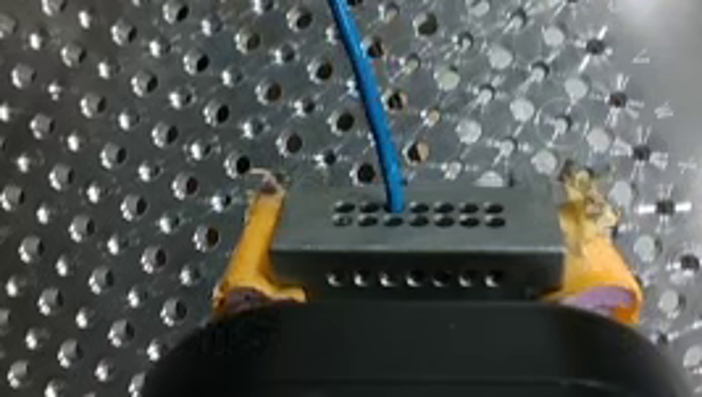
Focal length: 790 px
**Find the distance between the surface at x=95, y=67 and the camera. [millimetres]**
290 mm.

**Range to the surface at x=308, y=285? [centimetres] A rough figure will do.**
12 cm.

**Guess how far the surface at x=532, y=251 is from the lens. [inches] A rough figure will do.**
4 in.

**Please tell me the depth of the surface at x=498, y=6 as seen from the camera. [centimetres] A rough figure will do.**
27 cm.

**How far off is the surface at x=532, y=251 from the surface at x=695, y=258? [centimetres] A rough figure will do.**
17 cm.

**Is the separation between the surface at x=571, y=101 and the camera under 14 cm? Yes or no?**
No.

